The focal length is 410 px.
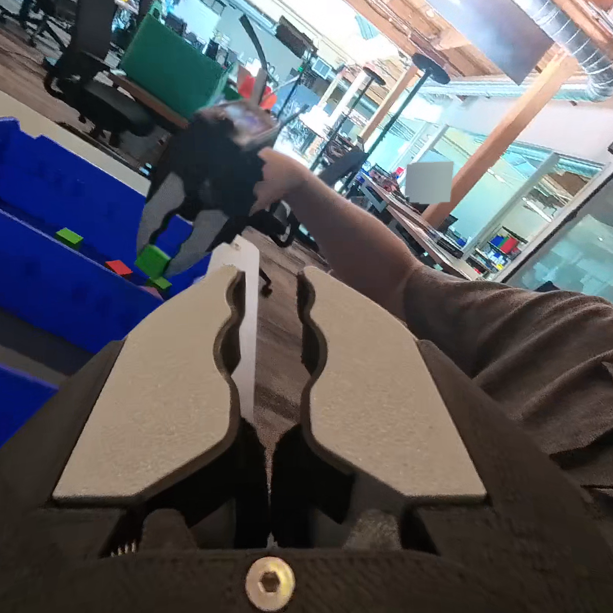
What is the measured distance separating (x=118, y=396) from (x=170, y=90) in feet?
6.811

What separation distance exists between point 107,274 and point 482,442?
0.343 m

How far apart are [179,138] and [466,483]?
0.308 meters

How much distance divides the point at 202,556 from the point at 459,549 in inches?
1.37

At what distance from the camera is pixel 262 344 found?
2105 millimetres

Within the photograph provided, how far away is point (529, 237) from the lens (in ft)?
15.759

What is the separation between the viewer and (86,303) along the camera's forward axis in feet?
1.183

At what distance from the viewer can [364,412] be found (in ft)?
0.255

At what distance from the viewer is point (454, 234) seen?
514.5cm

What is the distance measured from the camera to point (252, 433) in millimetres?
338

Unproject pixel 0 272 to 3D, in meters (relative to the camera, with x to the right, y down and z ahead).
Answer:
(-0.273, -0.030, 0.342)

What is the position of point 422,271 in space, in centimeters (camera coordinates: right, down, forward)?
(14.0, -4.3, 52.1)

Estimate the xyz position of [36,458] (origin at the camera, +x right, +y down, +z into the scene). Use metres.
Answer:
(-0.045, 0.025, 0.065)

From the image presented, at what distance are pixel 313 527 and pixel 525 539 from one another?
27.1 centimetres

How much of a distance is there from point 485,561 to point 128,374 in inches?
2.71

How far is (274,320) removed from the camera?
7.929ft

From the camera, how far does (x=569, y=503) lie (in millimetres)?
66

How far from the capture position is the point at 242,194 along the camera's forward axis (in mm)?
381
